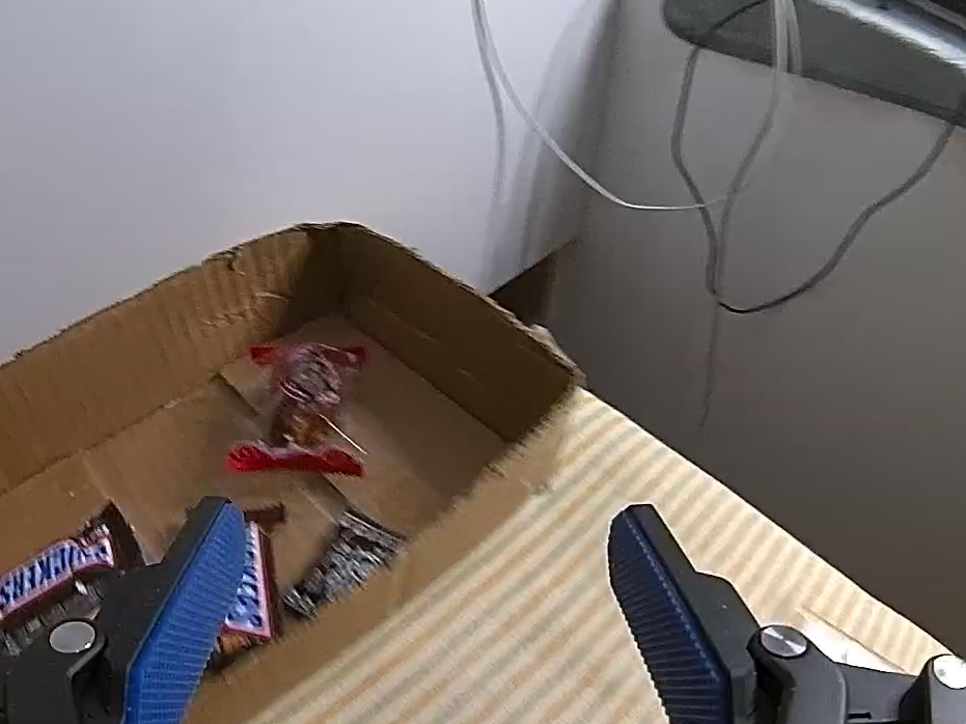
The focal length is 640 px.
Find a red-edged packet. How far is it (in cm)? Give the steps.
Location: (310, 377)
Opposite edges: (294, 470), (299, 342)
Span in the image = sqrt((299 - 294)**2 + (470 - 342)**2) = 128 px
True span ~ 5.6 cm
Distance from the camera = focal length * true span / span in the image = 640 * 5.6 / 128 = 28.0 cm
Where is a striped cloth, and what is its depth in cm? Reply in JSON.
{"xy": [506, 690], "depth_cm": 20.8}
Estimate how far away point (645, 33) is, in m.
0.50
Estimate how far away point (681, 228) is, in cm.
56.7
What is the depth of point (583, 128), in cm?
56.9
